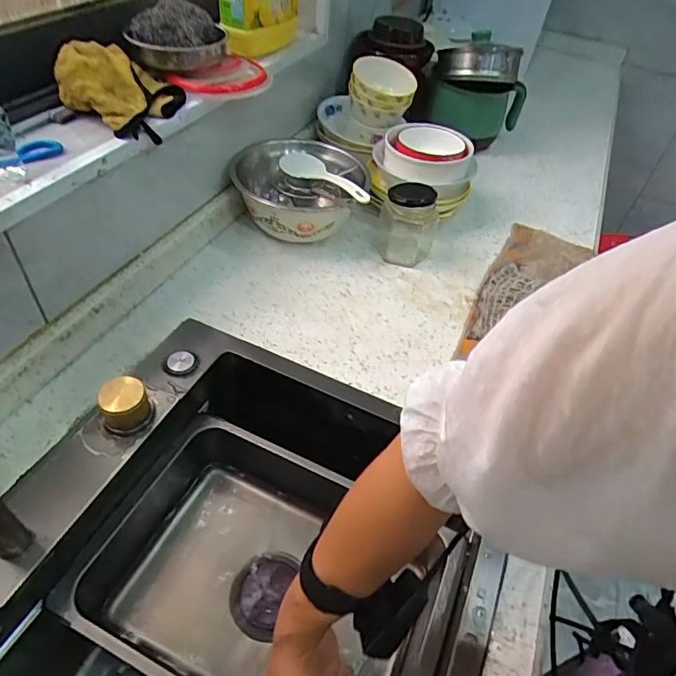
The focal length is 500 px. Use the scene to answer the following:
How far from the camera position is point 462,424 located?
0.28 meters

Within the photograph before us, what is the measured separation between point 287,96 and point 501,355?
2.407 ft

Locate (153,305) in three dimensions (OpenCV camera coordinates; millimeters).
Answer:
(-245, -43, 663)

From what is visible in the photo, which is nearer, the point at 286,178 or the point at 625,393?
the point at 625,393

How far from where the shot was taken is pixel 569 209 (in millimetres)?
979

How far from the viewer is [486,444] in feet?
0.88

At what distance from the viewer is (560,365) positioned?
23.2 cm

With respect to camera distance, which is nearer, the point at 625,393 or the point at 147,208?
the point at 625,393

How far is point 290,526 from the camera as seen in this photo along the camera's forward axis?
0.61 meters

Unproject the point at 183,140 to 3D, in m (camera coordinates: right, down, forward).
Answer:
(-0.199, -0.254, 0.644)

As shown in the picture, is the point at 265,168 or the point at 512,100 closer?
the point at 265,168

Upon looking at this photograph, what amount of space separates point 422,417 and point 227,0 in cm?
68.7

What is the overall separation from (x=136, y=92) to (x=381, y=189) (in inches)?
15.32

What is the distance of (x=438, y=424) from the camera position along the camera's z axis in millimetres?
325

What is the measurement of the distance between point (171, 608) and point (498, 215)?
799 mm

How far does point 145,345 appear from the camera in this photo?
0.62 m

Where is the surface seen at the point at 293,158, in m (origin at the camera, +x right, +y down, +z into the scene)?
(-0.070, -0.284, 0.790)

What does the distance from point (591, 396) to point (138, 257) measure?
57.9 cm

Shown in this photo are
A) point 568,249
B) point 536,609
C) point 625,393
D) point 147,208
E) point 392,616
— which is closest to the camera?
point 625,393

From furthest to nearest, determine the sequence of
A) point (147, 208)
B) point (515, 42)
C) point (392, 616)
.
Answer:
point (515, 42)
point (147, 208)
point (392, 616)

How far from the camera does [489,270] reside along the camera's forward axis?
775 millimetres

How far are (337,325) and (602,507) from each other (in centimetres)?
45.2

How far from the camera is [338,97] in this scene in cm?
95.9
